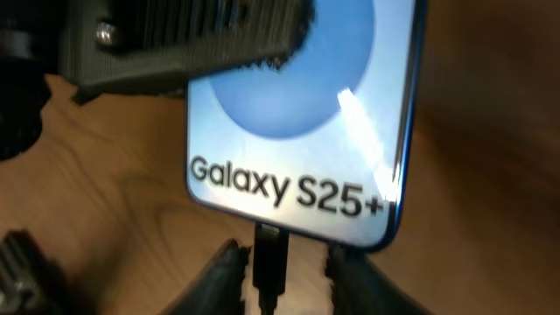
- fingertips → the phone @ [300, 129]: 4.6 cm
